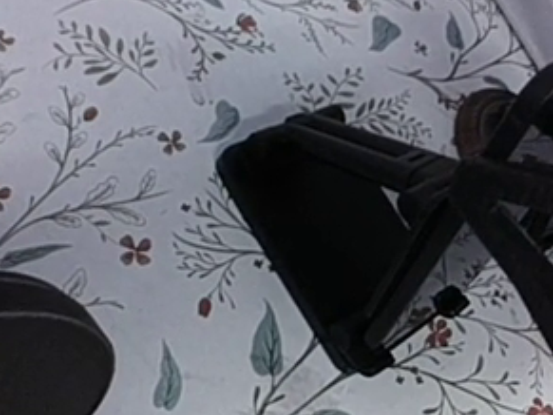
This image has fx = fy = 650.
Q: is the spot at pixel (335, 292) further away than 20 cm from cam
A: Yes
Q: which one closer to camera, the spot at pixel (533, 63) or the spot at pixel (192, 237)? Use a full sentence.
A: Of the spot at pixel (533, 63) and the spot at pixel (192, 237), the one in front from the camera's view is the spot at pixel (192, 237).
Q: what depth is the spot at pixel (335, 149) at
Report lengths in centimetres. No need to be exact. Use a full sentence.
A: The estimated depth of the spot at pixel (335, 149) from the camera is 26 cm.
Q: i need the depth for the spot at pixel (232, 364)
Report lengths in centimetres. No need to be exact. Use a full sentence.
A: The distance between the lens and the spot at pixel (232, 364) is 26 cm.
